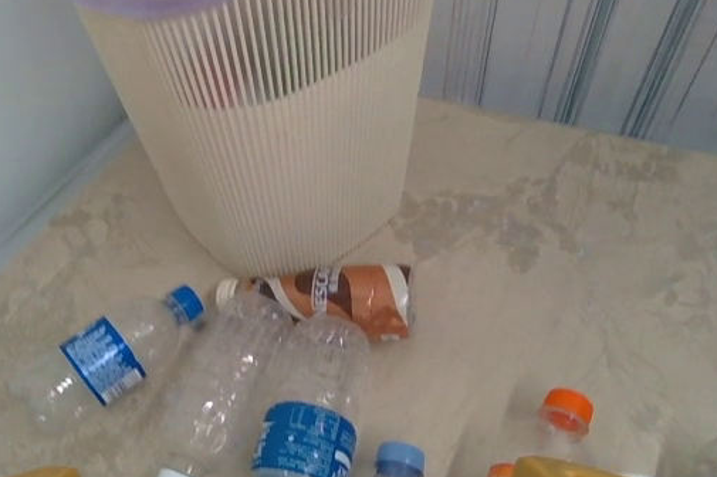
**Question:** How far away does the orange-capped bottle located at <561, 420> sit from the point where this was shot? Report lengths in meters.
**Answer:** 0.363

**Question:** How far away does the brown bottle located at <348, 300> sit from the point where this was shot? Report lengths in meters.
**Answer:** 0.419

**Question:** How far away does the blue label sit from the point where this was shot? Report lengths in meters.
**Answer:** 0.420

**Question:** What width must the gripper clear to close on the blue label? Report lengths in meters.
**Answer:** 0.043

